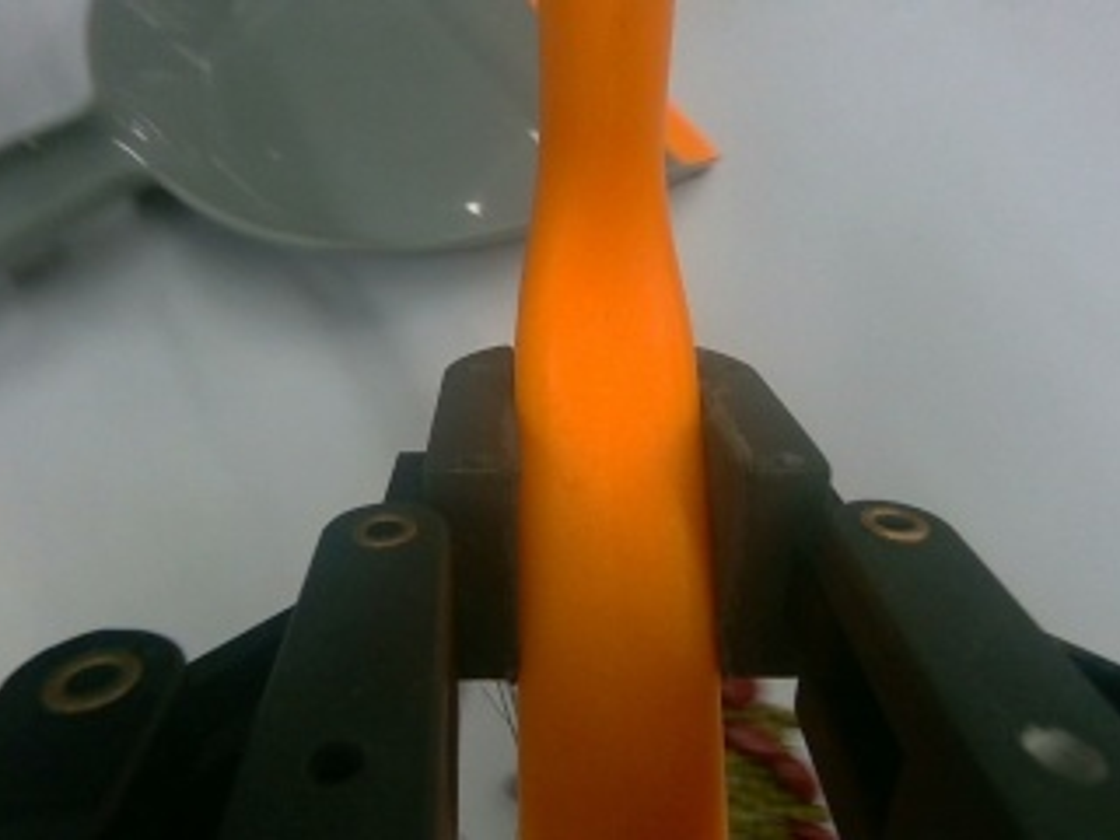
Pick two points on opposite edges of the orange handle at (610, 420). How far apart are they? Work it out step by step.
True size ≈ 1.8 cm
Edges: (519, 420), (698, 420)
Size in the image = 698 - 519 = 179 px
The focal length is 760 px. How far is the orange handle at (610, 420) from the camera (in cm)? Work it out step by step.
Distance from the camera = focal length * true size / size in the image = 760 * 1.8 / 179 = 7.6 cm
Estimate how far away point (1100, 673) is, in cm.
6.6
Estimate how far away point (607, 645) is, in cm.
7.5
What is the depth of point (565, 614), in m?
0.076
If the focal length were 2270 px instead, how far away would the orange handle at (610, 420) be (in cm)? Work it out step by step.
Distance from the camera = focal length * true size / size in the image = 2270 * 1.8 / 179 = 22.8 cm
